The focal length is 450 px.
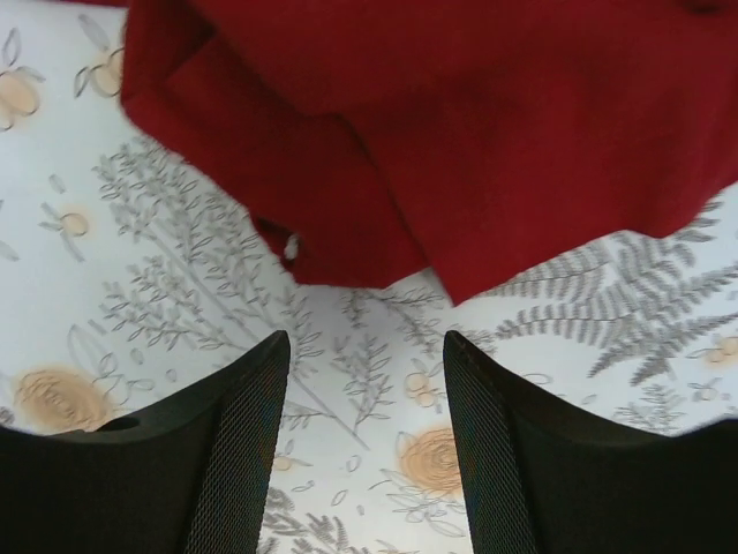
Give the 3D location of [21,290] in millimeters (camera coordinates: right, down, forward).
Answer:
(-133, 3, 171)

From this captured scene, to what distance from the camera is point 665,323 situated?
0.172 meters

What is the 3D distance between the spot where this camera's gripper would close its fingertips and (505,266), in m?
0.053

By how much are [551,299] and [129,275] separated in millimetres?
157

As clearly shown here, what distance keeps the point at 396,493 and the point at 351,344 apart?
0.289 ft

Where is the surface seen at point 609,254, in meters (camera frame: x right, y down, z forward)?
(0.085, -0.010, 0.160)

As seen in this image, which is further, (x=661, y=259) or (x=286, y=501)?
(x=286, y=501)

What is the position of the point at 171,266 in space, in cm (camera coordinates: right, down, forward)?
(-7.2, -0.6, 16.5)

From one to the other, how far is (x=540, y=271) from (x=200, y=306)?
12.7 cm

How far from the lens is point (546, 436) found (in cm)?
6.6

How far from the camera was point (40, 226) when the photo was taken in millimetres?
159

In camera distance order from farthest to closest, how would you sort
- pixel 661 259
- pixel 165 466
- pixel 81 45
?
pixel 661 259 → pixel 81 45 → pixel 165 466

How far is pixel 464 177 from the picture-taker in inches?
4.78

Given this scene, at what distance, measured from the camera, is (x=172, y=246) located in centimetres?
16.1

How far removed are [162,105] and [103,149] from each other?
0.055 meters

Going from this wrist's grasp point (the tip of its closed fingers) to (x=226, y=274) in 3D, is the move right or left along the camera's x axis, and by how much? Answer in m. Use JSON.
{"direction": "left", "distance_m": 0.051}

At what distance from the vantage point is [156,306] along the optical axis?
0.566 feet

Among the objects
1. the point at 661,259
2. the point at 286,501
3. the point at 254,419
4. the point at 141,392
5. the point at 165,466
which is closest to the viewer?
the point at 165,466

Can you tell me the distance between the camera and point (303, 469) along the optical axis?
0.691 ft

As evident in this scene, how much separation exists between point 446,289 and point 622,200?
61 millimetres

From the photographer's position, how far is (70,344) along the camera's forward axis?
18.1 cm

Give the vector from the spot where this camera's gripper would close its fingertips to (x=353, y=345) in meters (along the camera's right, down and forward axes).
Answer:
(-0.005, 0.006, 0.030)

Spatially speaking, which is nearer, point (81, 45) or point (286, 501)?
point (81, 45)

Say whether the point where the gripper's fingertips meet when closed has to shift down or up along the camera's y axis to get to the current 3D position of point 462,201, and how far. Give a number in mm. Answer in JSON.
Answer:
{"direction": "up", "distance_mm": 42}

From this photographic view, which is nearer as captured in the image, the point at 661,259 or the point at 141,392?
the point at 661,259

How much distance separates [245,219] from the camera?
0.513 ft

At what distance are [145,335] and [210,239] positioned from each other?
0.170 feet
